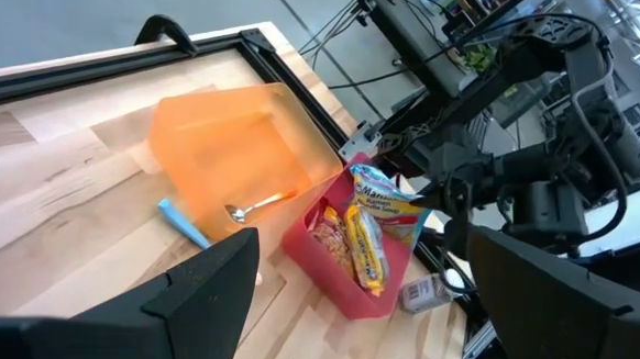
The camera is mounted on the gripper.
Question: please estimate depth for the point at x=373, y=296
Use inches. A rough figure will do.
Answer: 20

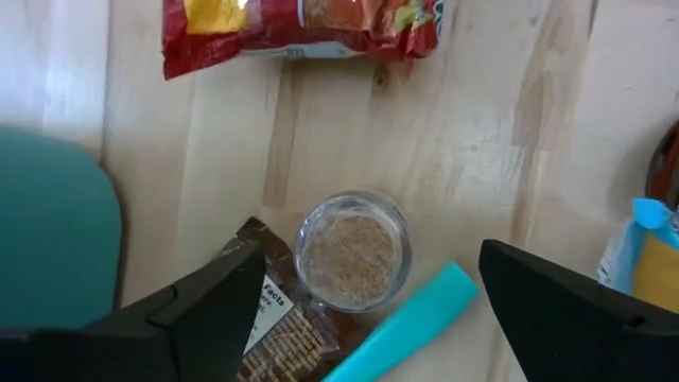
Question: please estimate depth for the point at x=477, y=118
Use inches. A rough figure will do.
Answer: 6

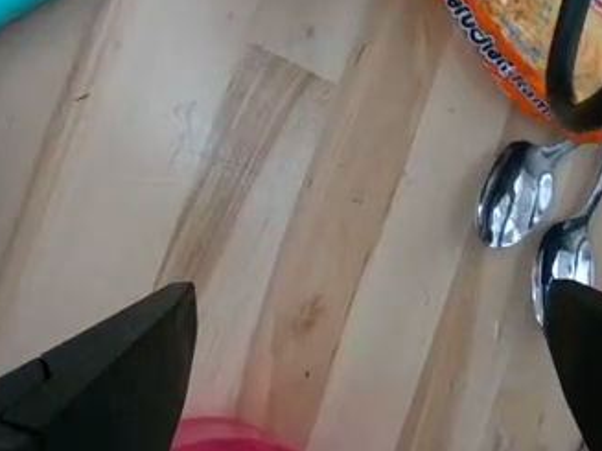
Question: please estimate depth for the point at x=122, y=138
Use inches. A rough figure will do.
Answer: 9

